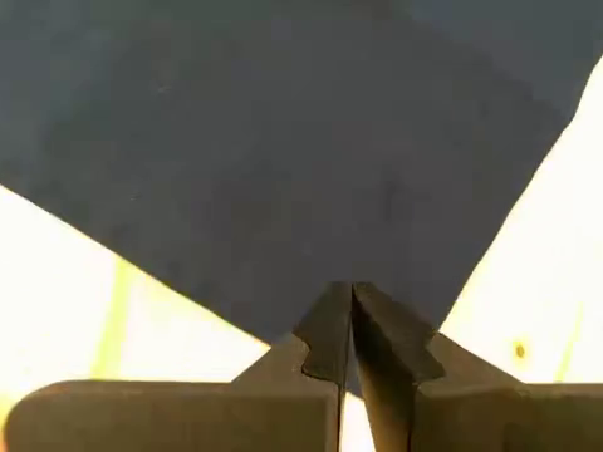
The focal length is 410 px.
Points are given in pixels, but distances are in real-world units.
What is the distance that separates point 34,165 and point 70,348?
0.061 metres

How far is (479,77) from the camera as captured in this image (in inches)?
5.69

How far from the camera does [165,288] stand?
13.6 centimetres

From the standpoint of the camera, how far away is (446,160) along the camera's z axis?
143 mm

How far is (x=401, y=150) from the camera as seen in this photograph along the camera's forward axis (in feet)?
0.466

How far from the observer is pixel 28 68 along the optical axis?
0.137 meters

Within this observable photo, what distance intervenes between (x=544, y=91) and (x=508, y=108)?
16 millimetres

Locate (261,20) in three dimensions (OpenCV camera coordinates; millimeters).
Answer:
(-14, -71, 142)

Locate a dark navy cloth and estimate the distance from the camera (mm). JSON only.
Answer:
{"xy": [274, 151], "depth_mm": 140}

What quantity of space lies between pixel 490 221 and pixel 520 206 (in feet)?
0.042

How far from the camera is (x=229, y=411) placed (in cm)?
3.4

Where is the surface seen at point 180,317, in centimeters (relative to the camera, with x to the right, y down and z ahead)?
(-4.0, 3.0, 13.5)

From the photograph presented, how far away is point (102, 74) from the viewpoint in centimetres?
13.8

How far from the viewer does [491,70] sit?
0.145m
